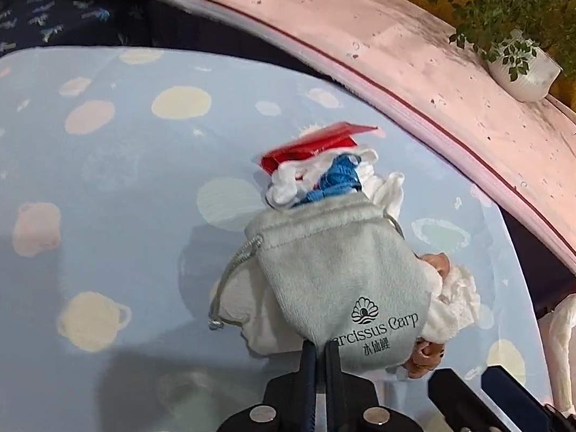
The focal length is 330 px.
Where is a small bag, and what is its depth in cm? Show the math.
Position in the image: (341, 270)
Endpoints: (242, 247), (429, 304)
Apparent size = sqrt((429 - 242)**2 + (304 - 247)**2) = 195 px
True size ~ 9.1 cm
Depth = focal length * true size / apparent size = 330 * 9.1 / 195 = 15.4 cm
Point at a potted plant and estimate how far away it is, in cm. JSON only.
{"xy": [535, 18], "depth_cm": 46.0}
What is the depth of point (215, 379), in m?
0.161
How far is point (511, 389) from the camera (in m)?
0.157
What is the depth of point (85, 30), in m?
0.310
